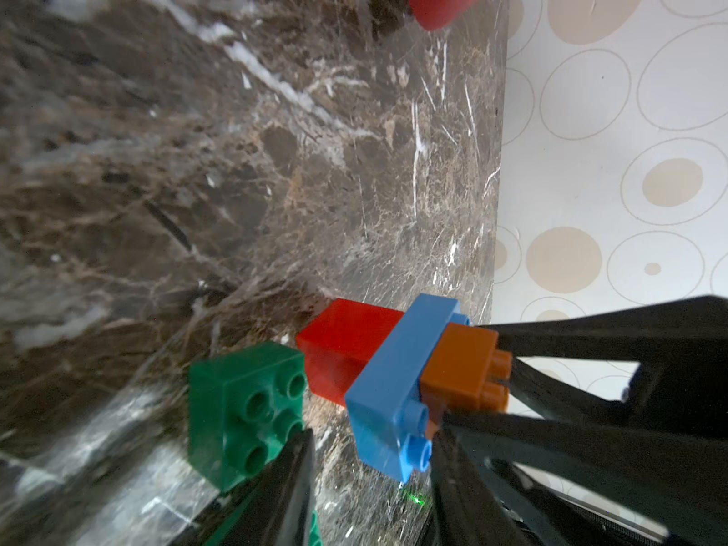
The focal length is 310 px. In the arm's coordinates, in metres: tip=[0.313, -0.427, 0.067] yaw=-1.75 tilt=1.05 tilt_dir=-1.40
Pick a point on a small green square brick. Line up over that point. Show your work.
Small green square brick: at (240, 406)
Going straight down, the gripper lands at: (370, 446)
Error right in the picture ≈ -0.023 m
Error up in the picture ≈ 0.015 m
Picture right, in the arm's axes = (cos(yaw), sin(yaw)) = (cos(-1.75), sin(-1.75)) = (-0.178, -0.984)
Picture up, in the arm's axes = (-sin(yaw), cos(yaw)) = (0.984, -0.178)
Move = error right · picture right + error up · picture up = -0.023 · (-0.178, -0.984) + 0.015 · (0.984, -0.178) = (0.019, 0.020) m
Target = tip + move = (0.313, -0.427) + (0.019, 0.020) = (0.332, -0.407) m
Length of the move = √(0.019² + 0.020²) = 0.028 m
Already lined up (within 0.02 m)? 0.028 ≥ 0.02, so no
